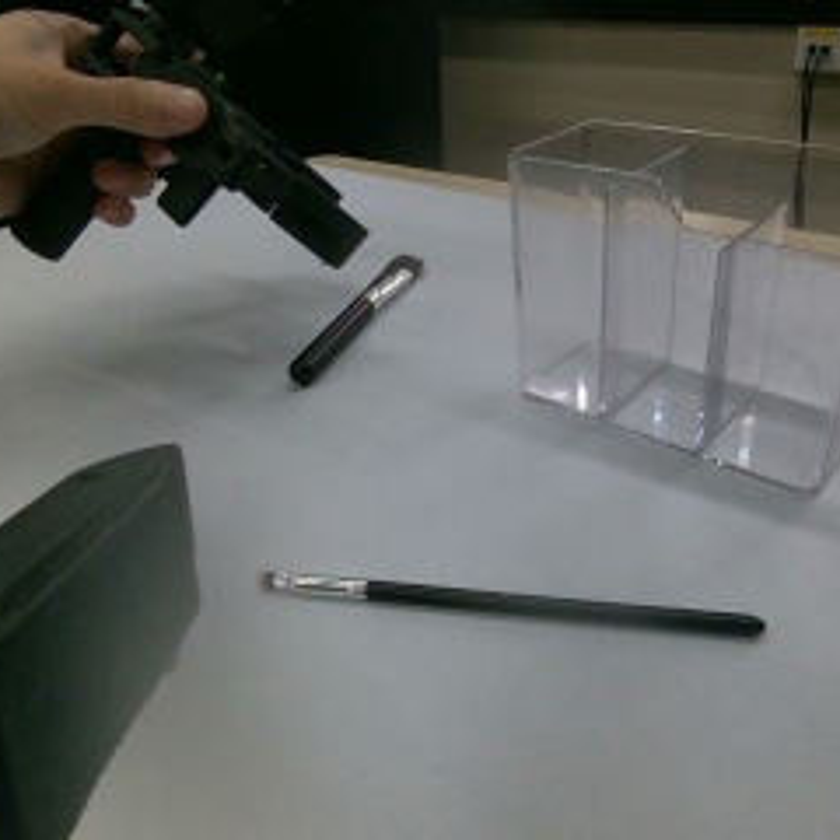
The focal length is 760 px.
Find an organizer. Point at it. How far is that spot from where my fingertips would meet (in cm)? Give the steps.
Where the fingertips would meet: pixel (551, 477), depth ≈ 11.2 cm
Organizer: pixel (708, 243), depth ≈ 23.5 cm
Forward = object depth - fingertip depth = 23.5 - 11.2 = 12.3 cm
Right of the fingertips ≈ 5.9 cm
Down from the fingertips ≈ -6.3 cm
Total distance = √(forward² + right² + down²) = √(12.3² + 5.9² + (-6.3)²) = 15.0 cm
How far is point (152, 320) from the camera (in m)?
0.41
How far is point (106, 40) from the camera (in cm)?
29.2
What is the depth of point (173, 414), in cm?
32.5
